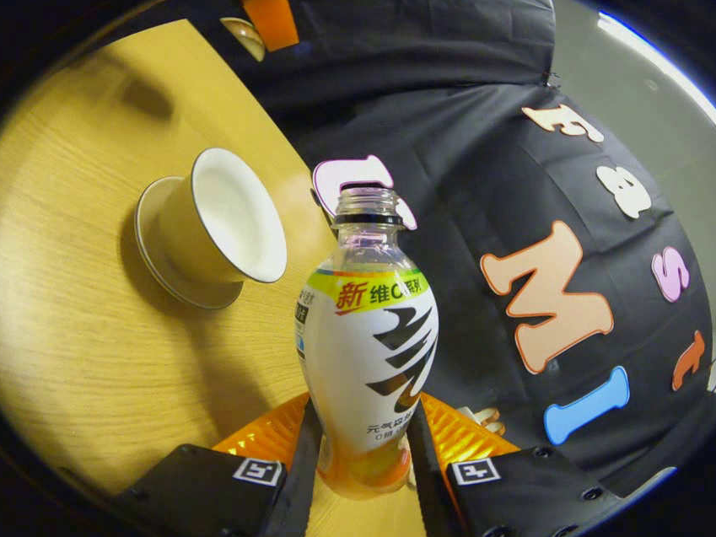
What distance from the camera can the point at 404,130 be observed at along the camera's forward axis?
778 mm

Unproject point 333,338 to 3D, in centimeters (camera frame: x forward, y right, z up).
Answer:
(9.1, -0.9, -2.8)

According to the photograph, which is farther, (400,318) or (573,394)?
(573,394)

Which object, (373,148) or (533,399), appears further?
(373,148)

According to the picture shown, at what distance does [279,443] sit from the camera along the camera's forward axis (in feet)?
0.27

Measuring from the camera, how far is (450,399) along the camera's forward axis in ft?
1.92

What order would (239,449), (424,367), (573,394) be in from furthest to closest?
(573,394), (424,367), (239,449)

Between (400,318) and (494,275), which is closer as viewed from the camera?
(400,318)

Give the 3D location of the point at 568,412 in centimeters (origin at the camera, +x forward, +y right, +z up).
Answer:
(44.9, 56.1, -43.6)

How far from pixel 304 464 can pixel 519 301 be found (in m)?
0.71

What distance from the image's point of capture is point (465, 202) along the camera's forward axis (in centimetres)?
72.6

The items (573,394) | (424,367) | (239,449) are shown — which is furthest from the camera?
(573,394)

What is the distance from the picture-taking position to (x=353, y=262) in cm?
10.3

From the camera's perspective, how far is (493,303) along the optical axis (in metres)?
0.64

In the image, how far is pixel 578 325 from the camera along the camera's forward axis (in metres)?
0.54

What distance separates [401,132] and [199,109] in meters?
0.68

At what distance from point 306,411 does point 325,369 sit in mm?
40

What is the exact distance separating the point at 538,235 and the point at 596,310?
1.021 ft

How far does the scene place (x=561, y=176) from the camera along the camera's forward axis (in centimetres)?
64.4

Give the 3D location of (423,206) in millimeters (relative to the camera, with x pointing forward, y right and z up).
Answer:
(751, 191, 208)

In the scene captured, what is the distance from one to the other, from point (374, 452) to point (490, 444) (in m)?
0.05

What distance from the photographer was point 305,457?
0.248 feet

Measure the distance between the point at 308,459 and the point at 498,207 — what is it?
31.92 inches
